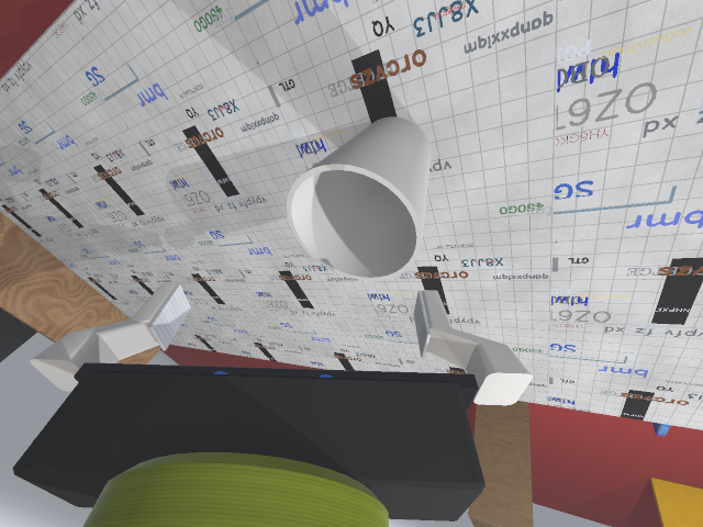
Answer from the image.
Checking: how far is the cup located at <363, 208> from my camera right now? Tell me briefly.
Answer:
Roughly 9.0 in from the viewpoint.
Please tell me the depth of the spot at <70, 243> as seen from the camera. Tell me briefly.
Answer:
Depth: 22.0 in.
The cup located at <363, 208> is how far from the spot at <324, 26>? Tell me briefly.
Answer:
~4.5 in
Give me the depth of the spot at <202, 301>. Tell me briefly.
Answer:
Maybe 21.0 in.
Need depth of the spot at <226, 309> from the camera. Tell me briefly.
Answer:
Somewhere near 20.5 in.
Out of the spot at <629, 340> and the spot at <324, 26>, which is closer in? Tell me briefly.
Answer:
The spot at <324, 26> is nearer the lens.
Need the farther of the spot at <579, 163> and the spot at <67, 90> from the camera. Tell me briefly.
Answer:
The spot at <67, 90>, it's more distant.
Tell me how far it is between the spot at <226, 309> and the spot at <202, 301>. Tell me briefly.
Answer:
About 2.0 in apart.
